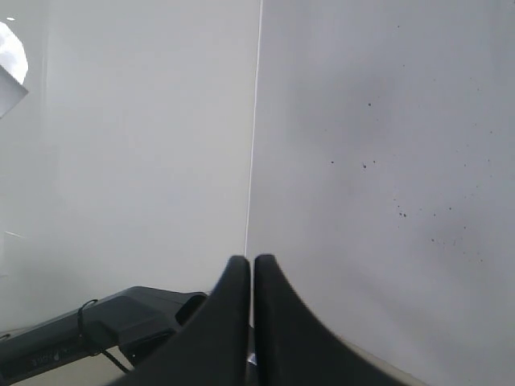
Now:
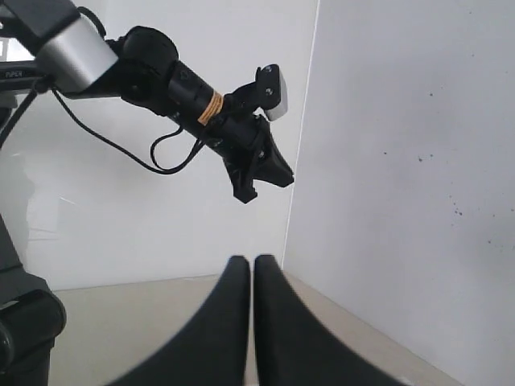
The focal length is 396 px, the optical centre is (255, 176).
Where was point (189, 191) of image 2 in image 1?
[141, 215]
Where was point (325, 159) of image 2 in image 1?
[277, 172]
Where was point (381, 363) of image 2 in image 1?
hidden
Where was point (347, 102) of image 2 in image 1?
[293, 115]
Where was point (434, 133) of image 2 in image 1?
[375, 140]
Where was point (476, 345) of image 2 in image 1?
[430, 341]
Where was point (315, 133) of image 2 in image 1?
[265, 147]
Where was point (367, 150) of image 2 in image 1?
[315, 161]
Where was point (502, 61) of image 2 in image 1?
[429, 70]
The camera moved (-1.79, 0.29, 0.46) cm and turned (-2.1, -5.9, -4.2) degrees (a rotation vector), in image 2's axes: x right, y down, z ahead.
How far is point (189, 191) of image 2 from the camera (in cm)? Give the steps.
Same point in image 1: (141, 215)
Lens distortion: small
With the camera's turn undone = (141, 215) rotated by (2.1, 5.9, 4.2) degrees = (182, 193)
Shift in x = 182 − 189 = -7 px, too small to triangulate
Estimated depth ≈ 106.3 cm
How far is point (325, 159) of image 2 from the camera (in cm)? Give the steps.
Same point in image 1: (277, 172)
Lens distortion: small
With the camera's turn undone = (277, 172) rotated by (2.1, 5.9, 4.2) degrees = (319, 160)
Shift in x = 319 − 325 = -6 px, too small to triangulate
Estimated depth ≈ 112.6 cm
